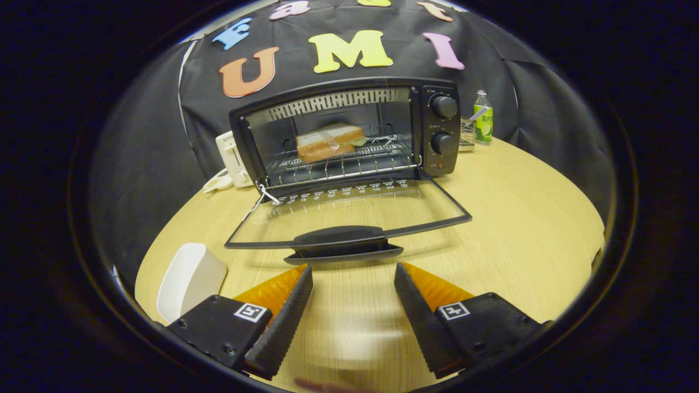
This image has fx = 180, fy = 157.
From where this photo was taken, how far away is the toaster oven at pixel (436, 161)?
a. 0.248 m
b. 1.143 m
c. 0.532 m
a
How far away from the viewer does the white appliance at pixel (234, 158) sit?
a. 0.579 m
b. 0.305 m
b
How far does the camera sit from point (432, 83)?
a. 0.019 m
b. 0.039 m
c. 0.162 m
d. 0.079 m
c
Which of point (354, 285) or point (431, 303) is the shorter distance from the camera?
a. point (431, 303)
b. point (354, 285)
a
